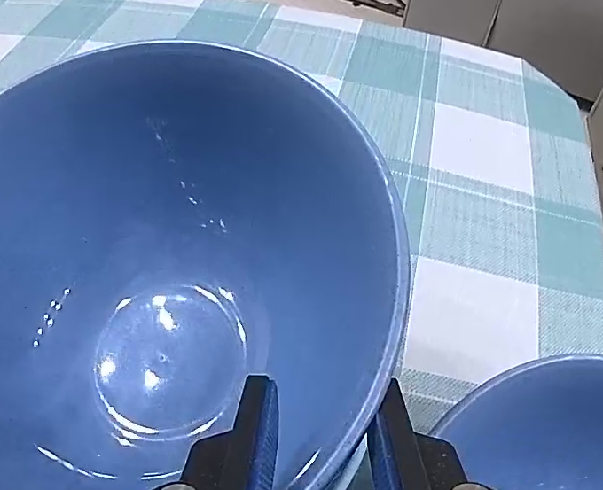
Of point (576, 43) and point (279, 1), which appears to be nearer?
point (576, 43)

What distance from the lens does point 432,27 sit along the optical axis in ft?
3.66

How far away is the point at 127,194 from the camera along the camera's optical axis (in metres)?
0.20

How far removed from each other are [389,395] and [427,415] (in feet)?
0.53

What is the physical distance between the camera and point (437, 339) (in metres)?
0.28

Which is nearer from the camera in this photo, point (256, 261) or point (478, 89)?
point (256, 261)

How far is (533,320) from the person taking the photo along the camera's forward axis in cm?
29.3

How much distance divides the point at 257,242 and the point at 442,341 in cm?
14.2

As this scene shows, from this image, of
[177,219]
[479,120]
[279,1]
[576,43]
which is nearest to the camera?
[177,219]

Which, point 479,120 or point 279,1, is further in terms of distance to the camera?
point 279,1

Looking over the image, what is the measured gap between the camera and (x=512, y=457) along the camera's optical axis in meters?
0.20

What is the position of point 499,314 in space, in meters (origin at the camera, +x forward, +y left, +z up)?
(0.295, -0.113, -0.039)

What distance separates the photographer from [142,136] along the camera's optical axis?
0.616ft

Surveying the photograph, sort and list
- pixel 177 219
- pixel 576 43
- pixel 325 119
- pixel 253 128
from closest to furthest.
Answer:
pixel 325 119
pixel 253 128
pixel 177 219
pixel 576 43

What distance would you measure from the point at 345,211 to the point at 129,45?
0.09 meters

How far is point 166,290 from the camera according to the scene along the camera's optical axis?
7.87 inches

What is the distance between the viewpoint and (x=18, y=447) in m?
0.15

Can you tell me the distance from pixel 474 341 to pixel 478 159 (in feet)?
0.48

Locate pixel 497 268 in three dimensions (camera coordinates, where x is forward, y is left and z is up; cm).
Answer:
(31.4, -11.9, -1.4)

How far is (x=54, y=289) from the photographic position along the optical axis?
0.627 ft

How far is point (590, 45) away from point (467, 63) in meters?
0.77

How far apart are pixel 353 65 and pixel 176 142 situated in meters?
0.28

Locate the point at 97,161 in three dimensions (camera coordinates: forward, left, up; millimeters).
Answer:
(190, 75, 31)
